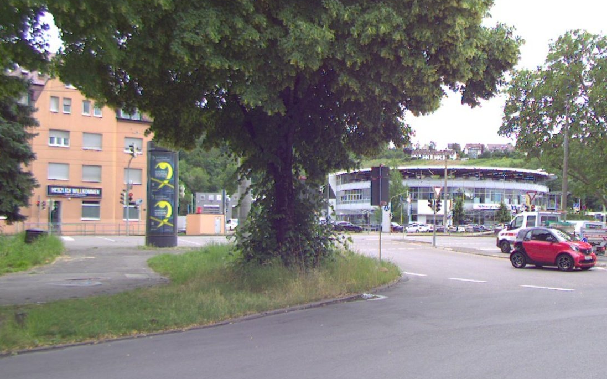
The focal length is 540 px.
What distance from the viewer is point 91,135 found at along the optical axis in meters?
58.3

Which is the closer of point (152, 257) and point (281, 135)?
point (281, 135)

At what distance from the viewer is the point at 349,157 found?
55.1ft

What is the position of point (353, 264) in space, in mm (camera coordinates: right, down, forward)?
(1411, 1983, 14934)

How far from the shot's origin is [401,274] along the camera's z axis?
53.9 ft

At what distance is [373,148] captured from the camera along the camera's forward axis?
1574 centimetres

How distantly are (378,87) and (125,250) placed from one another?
15120 millimetres

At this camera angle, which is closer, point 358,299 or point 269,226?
point 358,299

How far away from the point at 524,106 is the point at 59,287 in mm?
45768

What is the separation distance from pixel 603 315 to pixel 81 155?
56.4 m

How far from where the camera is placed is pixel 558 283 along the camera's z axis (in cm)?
1286

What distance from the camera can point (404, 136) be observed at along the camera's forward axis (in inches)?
599

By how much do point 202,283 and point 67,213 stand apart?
162 ft

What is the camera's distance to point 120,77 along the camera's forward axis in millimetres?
13662

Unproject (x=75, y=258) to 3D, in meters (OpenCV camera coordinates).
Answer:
(-7.73, 2.27, 19.37)

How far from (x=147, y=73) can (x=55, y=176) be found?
4831cm

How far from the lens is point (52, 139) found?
5658cm

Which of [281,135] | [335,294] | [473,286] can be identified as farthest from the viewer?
[281,135]

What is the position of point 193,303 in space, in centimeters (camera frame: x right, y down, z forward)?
(-190, 192, 967)

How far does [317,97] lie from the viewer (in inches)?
538

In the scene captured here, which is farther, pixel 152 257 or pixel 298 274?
pixel 152 257

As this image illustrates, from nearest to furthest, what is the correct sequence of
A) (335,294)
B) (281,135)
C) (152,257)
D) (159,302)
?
(159,302), (335,294), (281,135), (152,257)

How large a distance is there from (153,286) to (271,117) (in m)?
4.52
